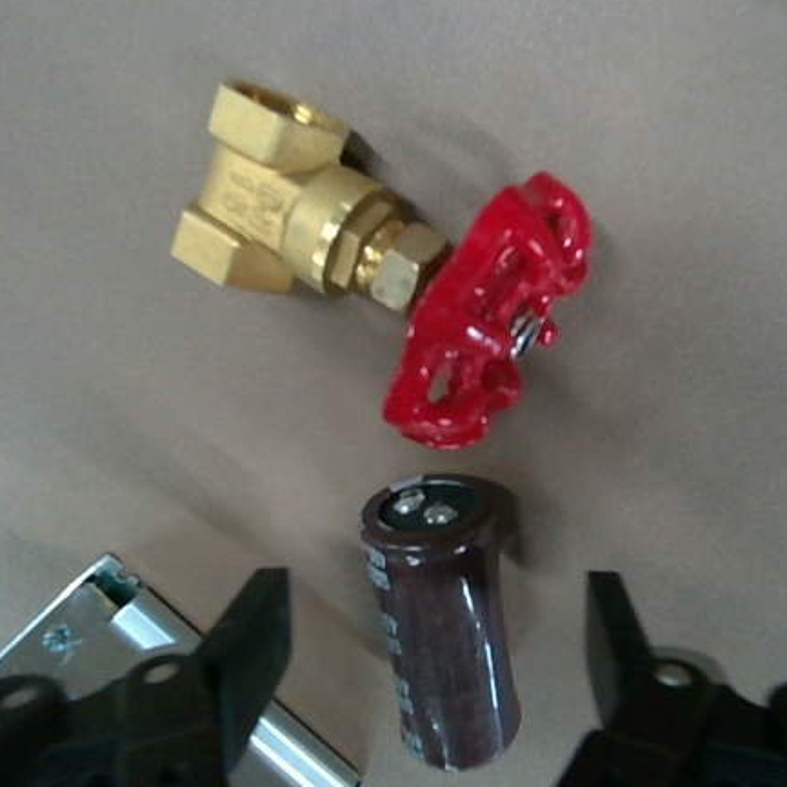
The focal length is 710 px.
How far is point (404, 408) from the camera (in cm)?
11.1
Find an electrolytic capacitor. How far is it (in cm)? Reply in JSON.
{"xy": [444, 642], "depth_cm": 14.8}
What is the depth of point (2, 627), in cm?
20.1
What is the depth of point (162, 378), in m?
0.167
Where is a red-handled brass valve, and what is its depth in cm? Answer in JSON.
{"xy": [484, 333], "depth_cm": 10.6}
